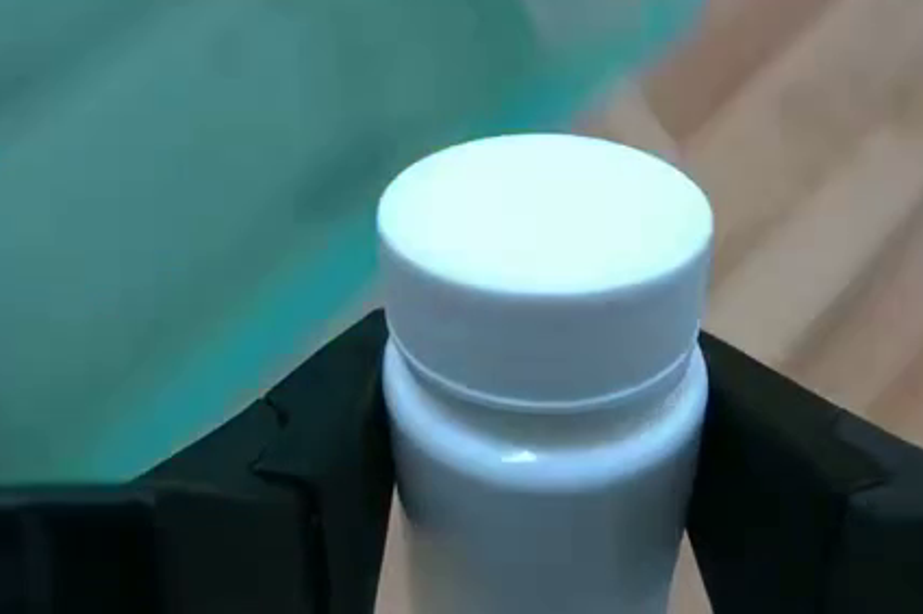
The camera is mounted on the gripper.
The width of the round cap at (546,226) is 0.033 meters.
